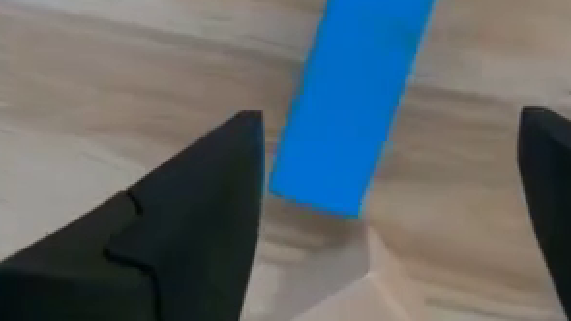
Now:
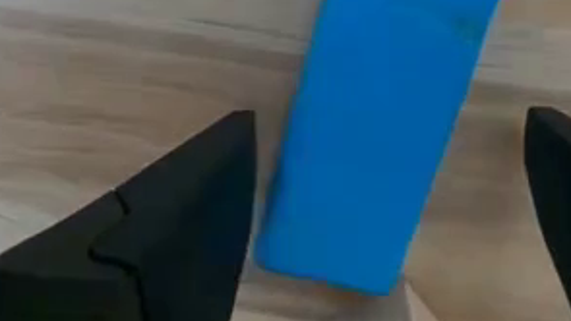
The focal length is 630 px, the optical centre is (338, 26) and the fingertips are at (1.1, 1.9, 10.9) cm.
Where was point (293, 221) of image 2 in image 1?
[292, 168]
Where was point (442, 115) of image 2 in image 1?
[388, 104]
